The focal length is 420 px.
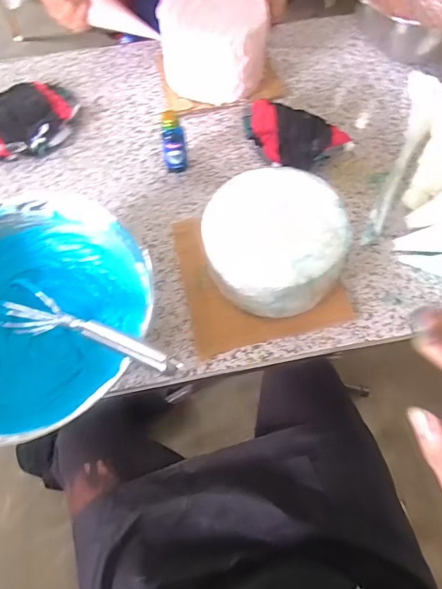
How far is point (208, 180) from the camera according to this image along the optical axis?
1.824 ft

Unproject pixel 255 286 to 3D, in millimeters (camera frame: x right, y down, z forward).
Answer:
(33, -8, 402)

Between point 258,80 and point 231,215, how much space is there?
0.32 meters

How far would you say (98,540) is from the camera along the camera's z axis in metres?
0.54

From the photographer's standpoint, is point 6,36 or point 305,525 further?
point 6,36

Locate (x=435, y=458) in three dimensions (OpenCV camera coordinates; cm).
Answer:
(12.8, 9.8, 25.5)

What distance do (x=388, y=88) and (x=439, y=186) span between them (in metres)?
0.22

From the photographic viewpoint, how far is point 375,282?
0.49 metres

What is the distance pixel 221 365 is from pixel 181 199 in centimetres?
22.6

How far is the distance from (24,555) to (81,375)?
777mm

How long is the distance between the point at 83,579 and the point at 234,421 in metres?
0.60

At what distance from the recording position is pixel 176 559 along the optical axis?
0.51 metres

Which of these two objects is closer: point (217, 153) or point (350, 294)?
point (350, 294)

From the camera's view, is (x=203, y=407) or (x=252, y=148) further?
(x=203, y=407)

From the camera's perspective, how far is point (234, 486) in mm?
551

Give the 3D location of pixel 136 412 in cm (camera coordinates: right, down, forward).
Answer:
(-19.3, 26.8, 96.1)

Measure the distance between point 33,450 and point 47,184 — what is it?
0.63 m

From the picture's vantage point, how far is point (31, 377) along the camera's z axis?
427 mm

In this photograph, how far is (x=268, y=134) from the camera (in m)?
0.55

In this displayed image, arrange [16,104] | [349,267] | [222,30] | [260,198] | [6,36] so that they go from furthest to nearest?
[6,36], [16,104], [222,30], [349,267], [260,198]

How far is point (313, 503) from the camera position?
52.9cm

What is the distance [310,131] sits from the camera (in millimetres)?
551

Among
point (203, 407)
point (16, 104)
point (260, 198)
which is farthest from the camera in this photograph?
point (203, 407)
